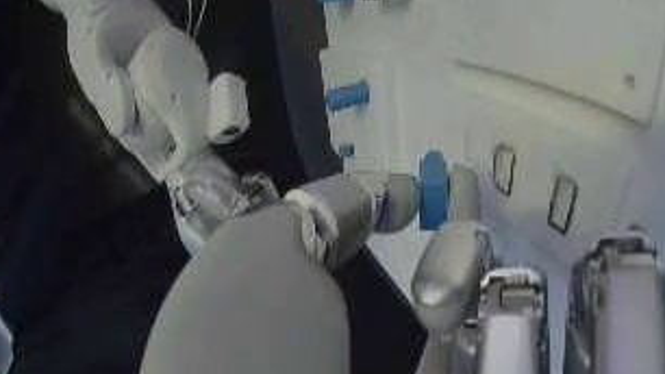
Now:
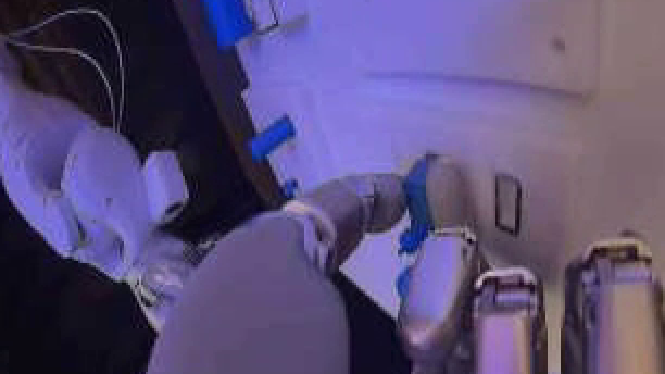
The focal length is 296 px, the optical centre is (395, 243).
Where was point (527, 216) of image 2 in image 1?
[576, 218]
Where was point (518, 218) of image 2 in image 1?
[569, 218]
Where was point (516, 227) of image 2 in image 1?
[565, 226]
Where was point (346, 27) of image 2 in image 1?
[451, 17]
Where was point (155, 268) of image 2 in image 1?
[198, 180]
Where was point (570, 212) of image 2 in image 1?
[613, 221]
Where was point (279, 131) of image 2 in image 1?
[351, 94]
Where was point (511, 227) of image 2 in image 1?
[561, 225]
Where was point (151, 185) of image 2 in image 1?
[216, 101]
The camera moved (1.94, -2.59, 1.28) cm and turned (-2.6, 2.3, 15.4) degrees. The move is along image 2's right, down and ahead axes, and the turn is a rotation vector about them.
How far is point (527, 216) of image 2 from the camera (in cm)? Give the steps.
Match in image 1: (576, 218)
Lens distortion: too large to triangulate
Estimated depth ≈ 10.5 cm
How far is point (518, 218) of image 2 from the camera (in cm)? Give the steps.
Match in image 1: (569, 218)
Lens distortion: too large to triangulate
Estimated depth ≈ 10.8 cm
